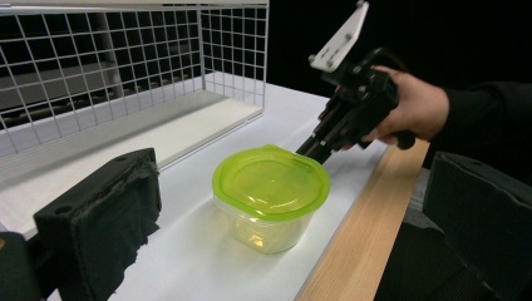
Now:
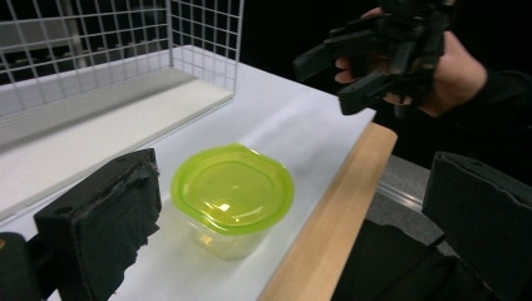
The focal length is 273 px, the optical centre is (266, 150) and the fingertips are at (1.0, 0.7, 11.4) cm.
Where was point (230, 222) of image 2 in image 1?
[271, 210]
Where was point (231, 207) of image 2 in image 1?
[270, 198]
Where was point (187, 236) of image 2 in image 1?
[229, 232]
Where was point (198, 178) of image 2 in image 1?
[237, 175]
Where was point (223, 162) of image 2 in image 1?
[259, 161]
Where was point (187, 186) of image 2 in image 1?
[227, 181]
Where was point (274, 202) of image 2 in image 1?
[311, 193]
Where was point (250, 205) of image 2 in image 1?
[288, 196]
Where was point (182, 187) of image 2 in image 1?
[223, 183]
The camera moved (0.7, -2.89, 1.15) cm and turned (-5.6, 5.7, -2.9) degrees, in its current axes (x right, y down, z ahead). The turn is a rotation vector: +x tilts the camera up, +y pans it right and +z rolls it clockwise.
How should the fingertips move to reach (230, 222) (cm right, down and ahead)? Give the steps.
Match in image 1: (271, 210)
Lens distortion: small
Corrected for the turn = (271, 210) rotated by (5.6, -5.7, 2.9) degrees = (242, 182)
Disparity in y = 182 - 222 = -40 px
Pixels from centre = 182 - 150 = 32 px
Depth = (focal length · move down - pixels from centre · move ahead) / disparity = (273 · (-2.89) - 32 · 1.15) / (-40) = (-788.97 - 36.8) / (-40) = -825.77 / (-40) = 20.6 cm
Right of the camera = (x - centre x) · depth / focal length = (230 - 266) · 20.6 / 273 = -2.7 cm
Down from the camera = (y - centre y) · depth / focal length = (222 - 150) · 20.6 / 273 = 5.4 cm
From the fingertips = (right, down, depth) - fingertips = (-2.7, 5.4, 20.6) - (1.0, 0.7, 11.4) = (-3.7, 4.7, 9.2) cm
Between the fingers? no
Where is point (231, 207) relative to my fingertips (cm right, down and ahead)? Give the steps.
Match in image 1: (270, 198)
Lens distortion: small
Corrected for the turn = (270, 198) rotated by (5.6, -5.7, 2.9) degrees = (241, 170)
Disparity in y = 170 - 207 = -37 px
Pixels from centre = 170 - 150 = 20 px
Depth = (focal length · move down - pixels from centre · move ahead) / disparity = (273 · (-2.89) - 20 · 1.15) / (-37) = (-788.97 - 23) / (-37) = -811.97 / (-37) = 21.9 cm
Right of the camera = (x - centre x) · depth / focal length = (231 - 266) · 21.9 / 273 = -2.8 cm
Down from the camera = (y - centre y) · depth / focal length = (207 - 150) · 21.9 / 273 = 4.6 cm
From the fingertips = (right, down, depth) - fingertips = (-2.8, 4.6, 21.9) - (1.0, 0.7, 11.4) = (-3.8, 3.9, 10.5) cm
Between the fingers? no
